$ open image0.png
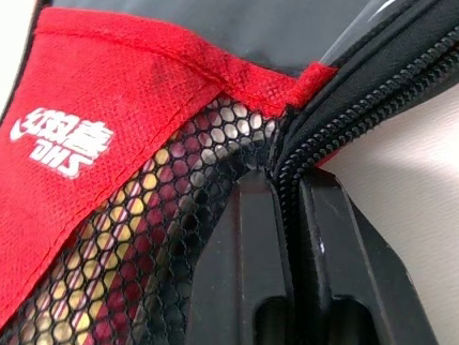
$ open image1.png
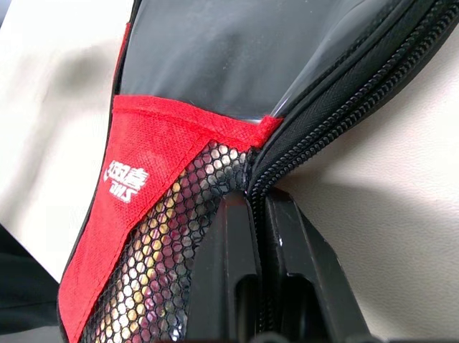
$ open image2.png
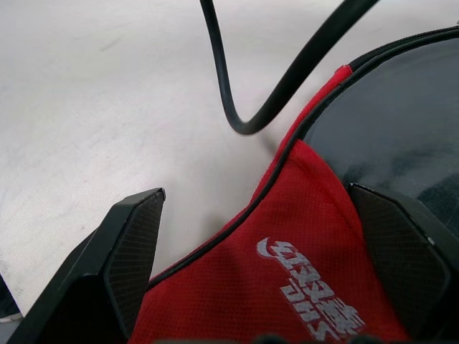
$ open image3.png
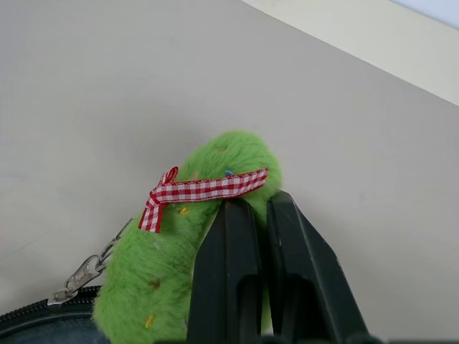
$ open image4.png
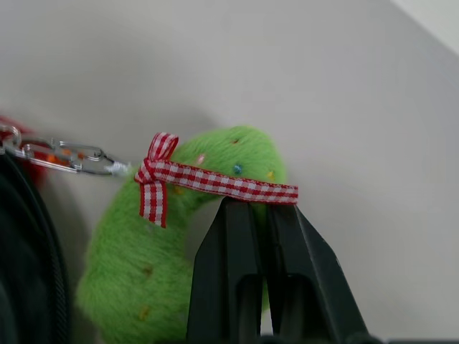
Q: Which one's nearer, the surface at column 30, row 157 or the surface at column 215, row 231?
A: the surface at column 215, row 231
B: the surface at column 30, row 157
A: A
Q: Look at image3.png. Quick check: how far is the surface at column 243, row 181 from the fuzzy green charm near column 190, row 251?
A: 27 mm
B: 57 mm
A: A
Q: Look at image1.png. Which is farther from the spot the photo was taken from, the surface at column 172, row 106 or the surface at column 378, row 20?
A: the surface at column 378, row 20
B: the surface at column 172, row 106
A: B
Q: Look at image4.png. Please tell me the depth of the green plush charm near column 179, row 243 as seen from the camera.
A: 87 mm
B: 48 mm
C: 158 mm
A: A
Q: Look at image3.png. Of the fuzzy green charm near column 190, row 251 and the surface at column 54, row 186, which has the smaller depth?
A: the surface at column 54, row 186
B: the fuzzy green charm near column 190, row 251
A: B
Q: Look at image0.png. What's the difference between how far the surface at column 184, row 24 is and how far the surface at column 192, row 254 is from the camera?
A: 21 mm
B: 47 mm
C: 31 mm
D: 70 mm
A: A
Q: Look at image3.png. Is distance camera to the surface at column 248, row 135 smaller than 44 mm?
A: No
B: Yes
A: A
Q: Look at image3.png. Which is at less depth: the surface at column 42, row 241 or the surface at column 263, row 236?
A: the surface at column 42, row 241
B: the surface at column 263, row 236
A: B
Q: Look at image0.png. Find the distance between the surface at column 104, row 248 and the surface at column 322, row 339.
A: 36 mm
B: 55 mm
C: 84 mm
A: B
